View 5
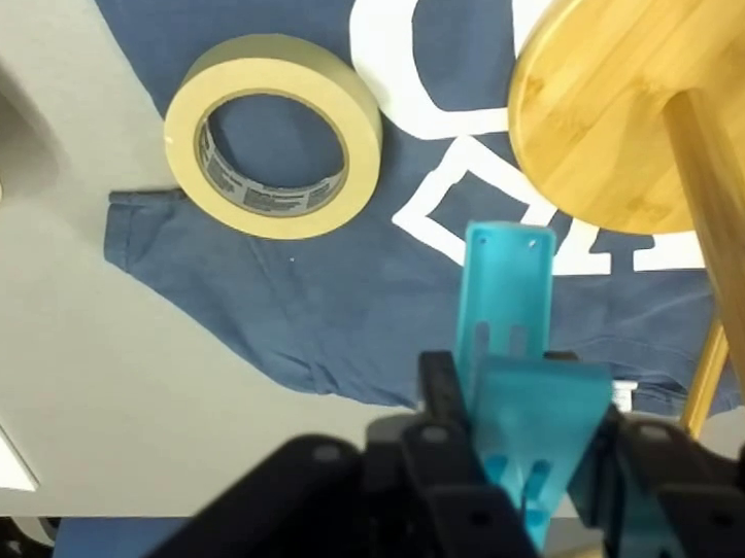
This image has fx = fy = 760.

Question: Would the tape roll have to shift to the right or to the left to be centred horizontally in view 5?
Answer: right

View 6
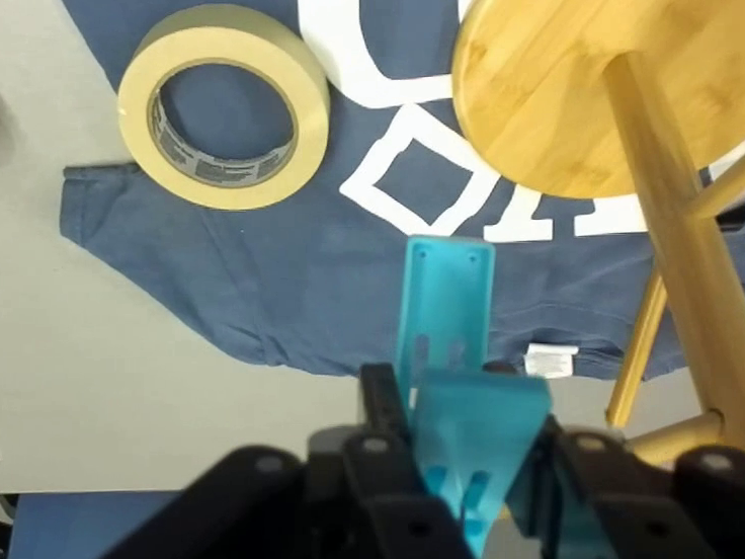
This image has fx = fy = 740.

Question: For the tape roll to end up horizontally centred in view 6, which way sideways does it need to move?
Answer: right

